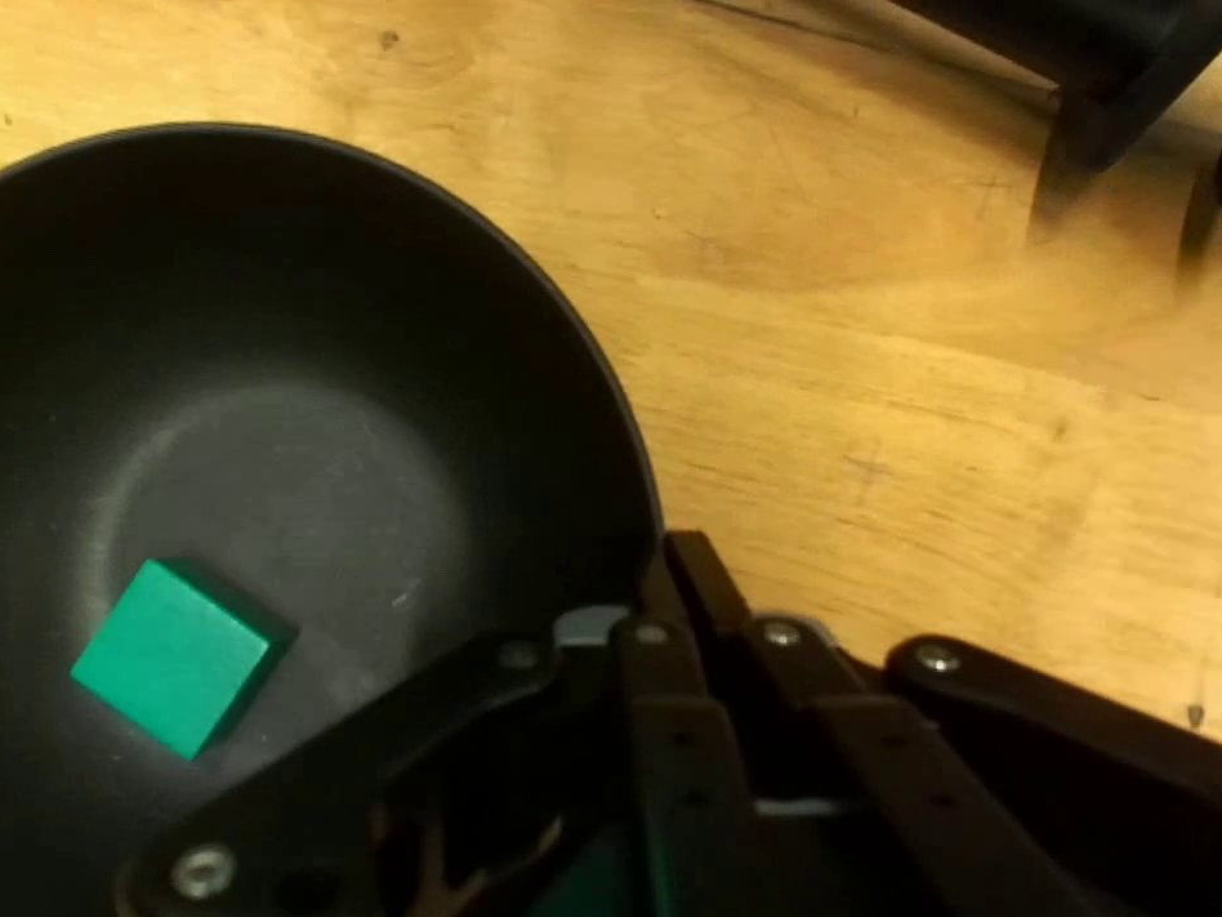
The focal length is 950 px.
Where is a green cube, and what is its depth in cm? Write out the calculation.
Location: (173, 658)
Edges: (113, 607), (249, 701)
Apparent size = sqrt((249 - 113)^2 + (701 - 607)^2) = 165 px
Physical size ≈ 3.6 cm
Distance from the camera = focal length * physical size / apparent size = 950 * 3.6 / 165 = 20.7 cm
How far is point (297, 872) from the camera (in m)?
0.085
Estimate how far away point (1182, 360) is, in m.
0.253
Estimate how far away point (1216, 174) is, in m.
0.245
